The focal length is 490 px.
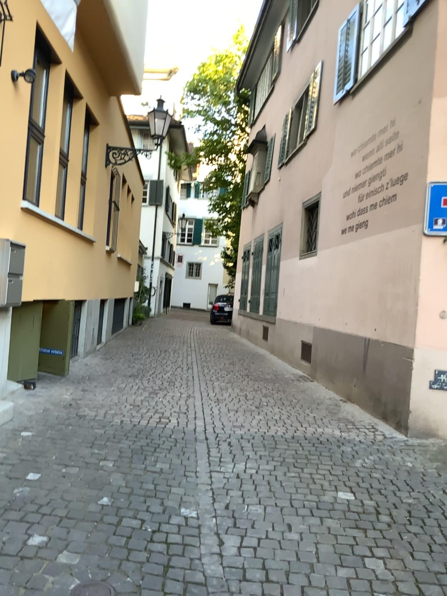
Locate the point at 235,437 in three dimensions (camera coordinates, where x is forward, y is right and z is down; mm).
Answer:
(4590, 116, 1356)

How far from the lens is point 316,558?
2.66 meters

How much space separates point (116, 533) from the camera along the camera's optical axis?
2701 millimetres

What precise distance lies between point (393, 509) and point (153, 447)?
193 centimetres

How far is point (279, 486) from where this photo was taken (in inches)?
141

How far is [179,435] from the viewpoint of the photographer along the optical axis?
452 cm

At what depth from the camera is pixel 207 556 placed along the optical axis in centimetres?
259

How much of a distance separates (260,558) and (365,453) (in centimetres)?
209

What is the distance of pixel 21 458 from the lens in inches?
141

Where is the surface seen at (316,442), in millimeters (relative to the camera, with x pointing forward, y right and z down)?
(4621, 878, 1409)

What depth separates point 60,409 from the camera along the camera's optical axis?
4969 millimetres

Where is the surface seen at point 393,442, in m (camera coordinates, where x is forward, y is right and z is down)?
(4.79, 1.66, 1.46)

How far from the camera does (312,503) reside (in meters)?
3.32

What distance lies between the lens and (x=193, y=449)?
165 inches
